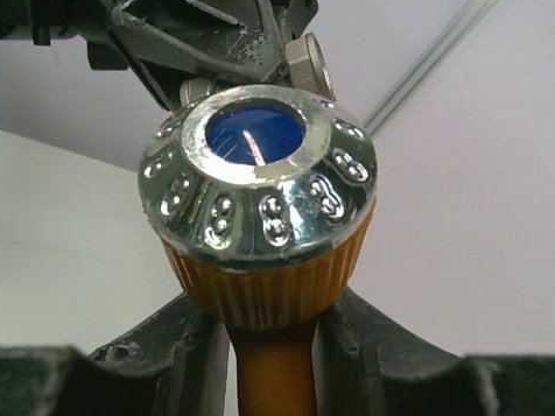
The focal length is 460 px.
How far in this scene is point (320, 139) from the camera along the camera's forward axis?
79 mm

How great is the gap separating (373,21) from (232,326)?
83.6 cm

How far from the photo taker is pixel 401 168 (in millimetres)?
911

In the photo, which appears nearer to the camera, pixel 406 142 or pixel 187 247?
pixel 187 247

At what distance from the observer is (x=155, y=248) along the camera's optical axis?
27.13 inches

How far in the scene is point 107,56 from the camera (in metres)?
0.281

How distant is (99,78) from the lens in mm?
731

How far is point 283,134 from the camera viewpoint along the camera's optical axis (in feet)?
0.262

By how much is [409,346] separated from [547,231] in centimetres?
71.7

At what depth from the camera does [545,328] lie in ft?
2.138

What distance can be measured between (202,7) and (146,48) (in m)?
0.027

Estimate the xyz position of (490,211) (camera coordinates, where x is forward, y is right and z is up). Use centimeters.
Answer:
(75.4, 35.4, -0.6)

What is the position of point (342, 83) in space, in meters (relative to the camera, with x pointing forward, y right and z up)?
(0.897, 0.127, 0.245)

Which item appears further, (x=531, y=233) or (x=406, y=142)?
(x=406, y=142)

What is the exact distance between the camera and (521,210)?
718mm

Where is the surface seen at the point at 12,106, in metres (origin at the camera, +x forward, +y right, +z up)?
(0.713, -0.418, 0.160)

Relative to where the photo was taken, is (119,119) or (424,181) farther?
(424,181)

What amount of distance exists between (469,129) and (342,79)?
0.255m

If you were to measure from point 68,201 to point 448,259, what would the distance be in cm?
62.1

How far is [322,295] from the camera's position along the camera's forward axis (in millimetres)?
85

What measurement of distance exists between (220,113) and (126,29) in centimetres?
12.2

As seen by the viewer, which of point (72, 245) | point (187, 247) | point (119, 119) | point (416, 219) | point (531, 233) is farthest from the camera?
point (416, 219)

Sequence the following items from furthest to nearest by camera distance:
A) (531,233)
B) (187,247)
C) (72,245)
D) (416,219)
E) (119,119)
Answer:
(416,219)
(119,119)
(531,233)
(72,245)
(187,247)
